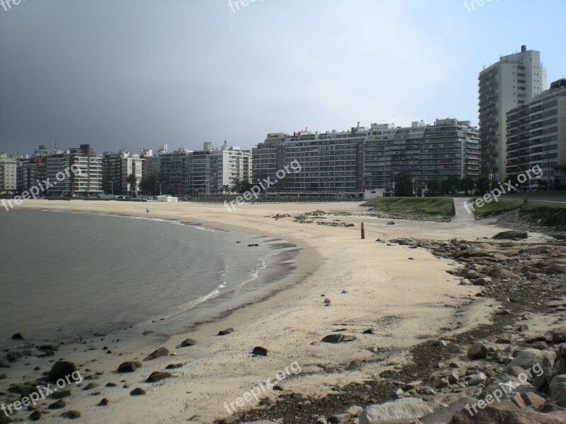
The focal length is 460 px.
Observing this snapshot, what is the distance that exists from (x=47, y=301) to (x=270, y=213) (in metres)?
54.8

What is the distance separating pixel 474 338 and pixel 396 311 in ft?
8.48

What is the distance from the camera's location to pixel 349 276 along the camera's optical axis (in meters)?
15.5

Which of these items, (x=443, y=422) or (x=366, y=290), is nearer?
(x=443, y=422)

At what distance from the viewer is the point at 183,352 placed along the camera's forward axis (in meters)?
8.26

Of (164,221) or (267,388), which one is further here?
(164,221)

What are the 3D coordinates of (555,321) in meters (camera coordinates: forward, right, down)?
(8.36, 4.97, 2.01)

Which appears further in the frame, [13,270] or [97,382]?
[13,270]

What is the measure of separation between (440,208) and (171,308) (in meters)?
41.1

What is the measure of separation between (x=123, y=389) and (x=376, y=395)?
359cm

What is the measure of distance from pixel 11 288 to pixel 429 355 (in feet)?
48.6

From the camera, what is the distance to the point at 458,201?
5100 cm

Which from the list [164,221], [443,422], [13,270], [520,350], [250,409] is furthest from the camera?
[164,221]

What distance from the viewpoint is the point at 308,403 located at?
546 cm

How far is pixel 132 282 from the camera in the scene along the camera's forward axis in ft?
55.7

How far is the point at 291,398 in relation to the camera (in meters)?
5.67

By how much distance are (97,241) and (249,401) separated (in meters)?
30.9

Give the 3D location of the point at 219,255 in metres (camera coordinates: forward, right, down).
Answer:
(24.55, -3.40, 2.33)

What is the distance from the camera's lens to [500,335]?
7.70 metres

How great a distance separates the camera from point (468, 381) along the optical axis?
222 inches

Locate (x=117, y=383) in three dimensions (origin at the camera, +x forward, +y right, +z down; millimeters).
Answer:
(6902, -2493, 2589)

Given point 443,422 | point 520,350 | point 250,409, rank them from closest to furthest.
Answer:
1. point 443,422
2. point 250,409
3. point 520,350

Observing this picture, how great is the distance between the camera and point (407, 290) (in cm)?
1249
